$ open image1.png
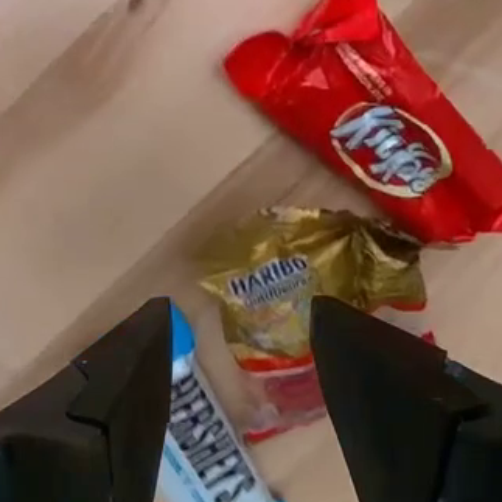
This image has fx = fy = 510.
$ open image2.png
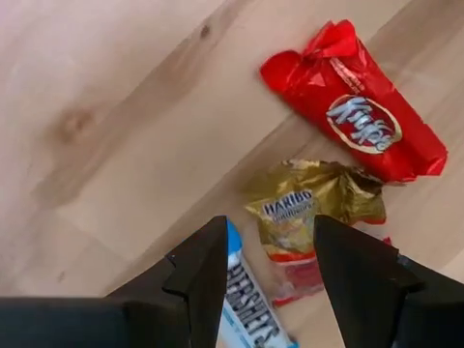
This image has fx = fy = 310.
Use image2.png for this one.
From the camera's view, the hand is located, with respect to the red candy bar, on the left.
